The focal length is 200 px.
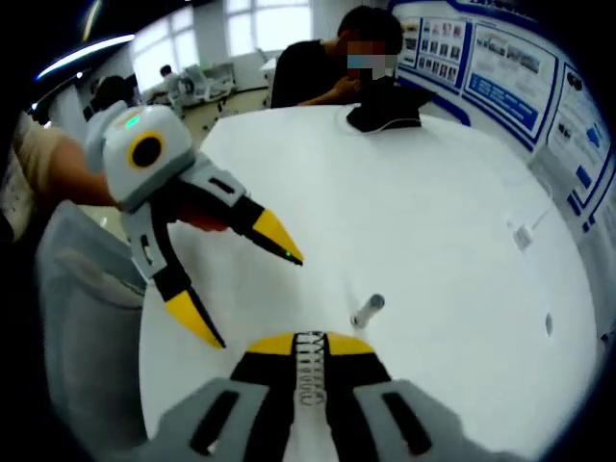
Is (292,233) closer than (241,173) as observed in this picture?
Yes

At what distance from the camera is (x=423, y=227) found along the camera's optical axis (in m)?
0.239

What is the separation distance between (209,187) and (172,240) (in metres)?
0.143

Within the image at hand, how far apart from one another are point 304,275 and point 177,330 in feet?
0.499

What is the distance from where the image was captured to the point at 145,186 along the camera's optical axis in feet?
0.364

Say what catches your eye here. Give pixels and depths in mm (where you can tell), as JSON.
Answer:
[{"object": "person", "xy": [338, 57]}, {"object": "spring", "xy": [309, 367]}, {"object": "pin", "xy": [367, 311], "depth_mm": 139}]

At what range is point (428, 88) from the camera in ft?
6.637

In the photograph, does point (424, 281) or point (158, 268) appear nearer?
point (158, 268)

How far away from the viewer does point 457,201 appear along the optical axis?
0.892 feet

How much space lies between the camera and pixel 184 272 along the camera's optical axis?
0.131 meters

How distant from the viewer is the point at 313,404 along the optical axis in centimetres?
13.0

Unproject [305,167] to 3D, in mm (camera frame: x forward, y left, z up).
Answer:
(309, 9, 112)

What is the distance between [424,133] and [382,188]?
319 millimetres

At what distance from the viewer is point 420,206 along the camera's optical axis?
0.858ft

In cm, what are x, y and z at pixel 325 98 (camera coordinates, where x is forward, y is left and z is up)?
(54.3, -4.7, 45.4)

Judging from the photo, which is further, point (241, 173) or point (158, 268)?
point (241, 173)

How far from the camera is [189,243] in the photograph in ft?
0.742
